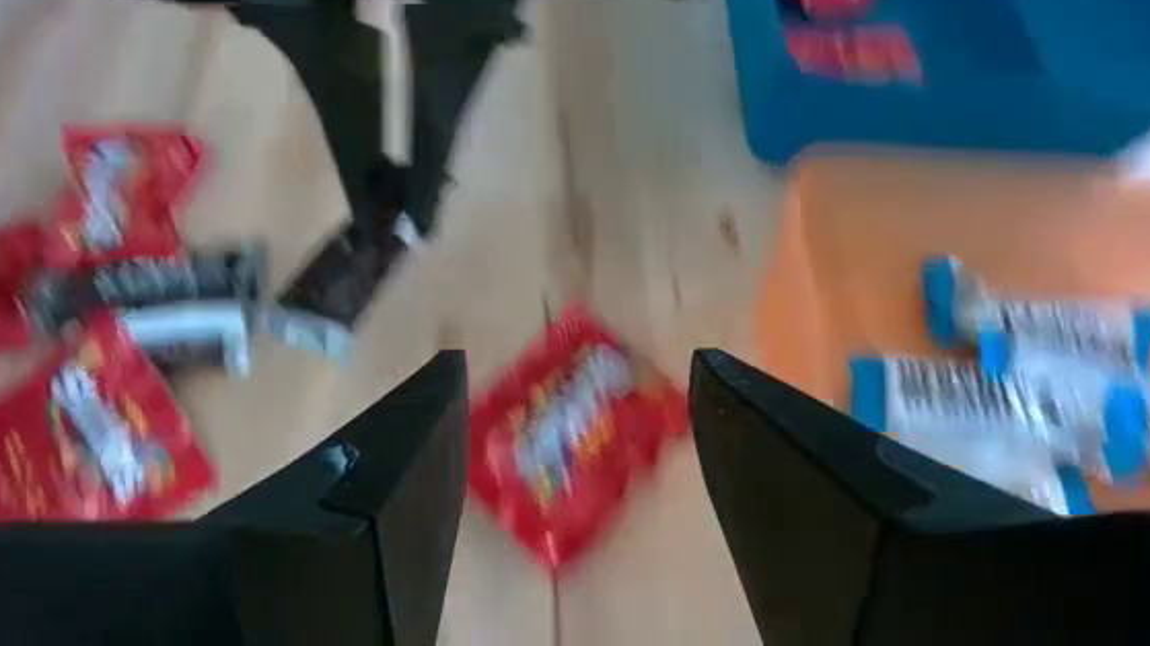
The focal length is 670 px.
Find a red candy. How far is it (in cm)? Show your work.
Pixel: (568, 418)
Edge pixels: (496, 515), (634, 354)
Span in the image = sqrt((634 - 496)^2 + (515 - 354)^2) = 212 px
True span: about 7.9 cm
Distance = focal length * true span / span in the image = 670 * 7.9 / 212 = 25.0 cm
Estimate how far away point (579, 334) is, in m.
0.265
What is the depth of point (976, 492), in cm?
6.3
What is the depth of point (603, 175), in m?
0.313
